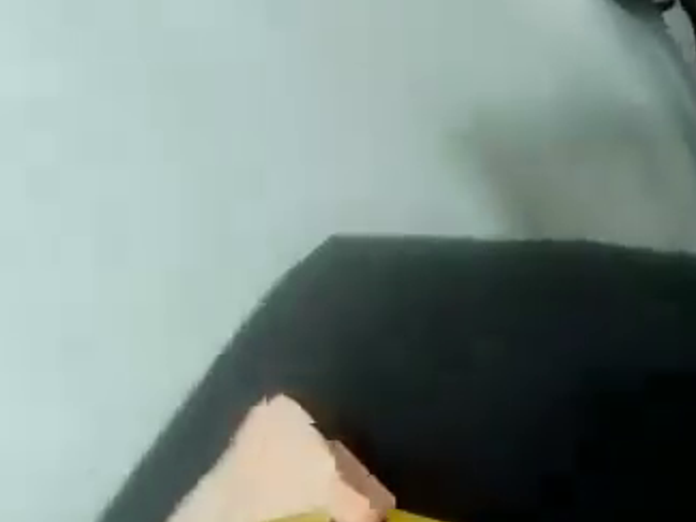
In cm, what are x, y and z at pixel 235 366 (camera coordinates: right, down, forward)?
(-10.2, 9.4, 39.3)

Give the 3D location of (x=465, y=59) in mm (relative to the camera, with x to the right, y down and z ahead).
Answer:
(142, -255, 514)

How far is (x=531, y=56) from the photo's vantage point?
1.785 feet

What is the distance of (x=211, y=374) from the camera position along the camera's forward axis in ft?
1.457

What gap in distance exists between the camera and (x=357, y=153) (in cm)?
48.6

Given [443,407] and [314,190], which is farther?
[314,190]

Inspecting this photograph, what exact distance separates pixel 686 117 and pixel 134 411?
1024mm

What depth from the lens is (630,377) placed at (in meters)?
0.100

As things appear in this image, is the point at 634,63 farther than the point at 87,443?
Yes

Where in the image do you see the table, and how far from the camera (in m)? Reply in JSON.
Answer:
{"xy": [649, 411], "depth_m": 0.087}

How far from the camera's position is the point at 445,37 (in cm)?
50.2

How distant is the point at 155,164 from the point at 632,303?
0.427m

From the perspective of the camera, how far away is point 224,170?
44.4cm

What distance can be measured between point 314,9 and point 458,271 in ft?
1.254

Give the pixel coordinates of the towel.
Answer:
(245, 486)

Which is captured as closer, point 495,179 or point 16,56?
point 16,56

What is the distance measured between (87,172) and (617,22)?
804mm

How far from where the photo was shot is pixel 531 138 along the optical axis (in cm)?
56.1

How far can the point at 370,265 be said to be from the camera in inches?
12.61
